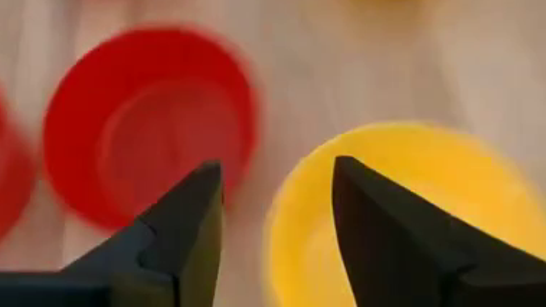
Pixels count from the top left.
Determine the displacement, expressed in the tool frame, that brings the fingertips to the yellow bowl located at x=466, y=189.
0.100 metres to the right / 0.061 metres down / 0.091 metres forward.
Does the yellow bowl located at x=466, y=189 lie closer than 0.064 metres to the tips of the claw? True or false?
False.
